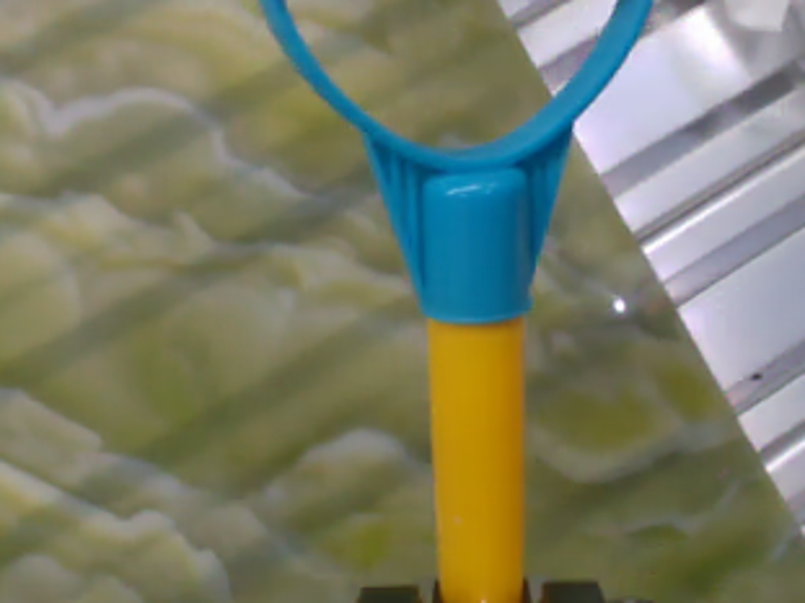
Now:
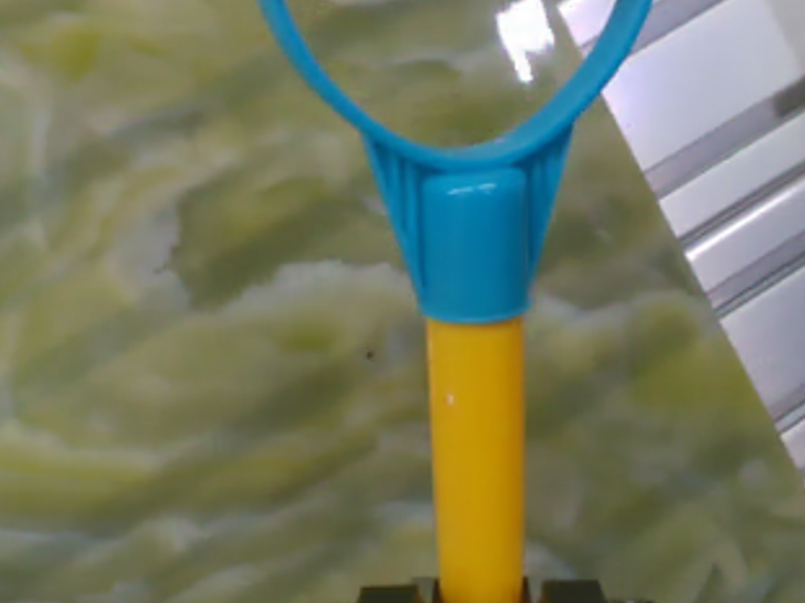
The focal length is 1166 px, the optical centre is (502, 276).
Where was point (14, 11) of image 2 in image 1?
[322, 516]
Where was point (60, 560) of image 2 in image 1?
out of view
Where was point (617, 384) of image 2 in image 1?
out of view
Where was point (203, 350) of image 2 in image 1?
out of view
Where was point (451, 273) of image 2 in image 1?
moved
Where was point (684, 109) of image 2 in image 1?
out of view
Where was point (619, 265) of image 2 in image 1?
out of view
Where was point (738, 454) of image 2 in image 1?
out of view
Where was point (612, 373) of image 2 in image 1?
out of view
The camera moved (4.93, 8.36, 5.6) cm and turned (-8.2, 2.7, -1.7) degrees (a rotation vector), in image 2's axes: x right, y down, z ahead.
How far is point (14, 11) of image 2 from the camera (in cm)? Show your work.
Match in image 1: (322, 516)
Lens distortion: small
Without the rotation = (322, 516) rotated by (8.2, -2.7, 1.7) degrees = (265, 341)
Parallax in y = 341 - 11 = 330 px
Pixels from centre = 341 - 276 = 65 px
Depth = (focal length * move down - pixels from centre * move ahead) / parallax = (1166 * 8.36 - 65 * 5.6) / 330 = (9747.76 - 364) / 330 = 9383.76 / 330 = 28.4 cm
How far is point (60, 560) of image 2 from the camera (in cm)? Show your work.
Match in image 1: out of view, so can't triangulate
Estimated depth: about 29.7 cm
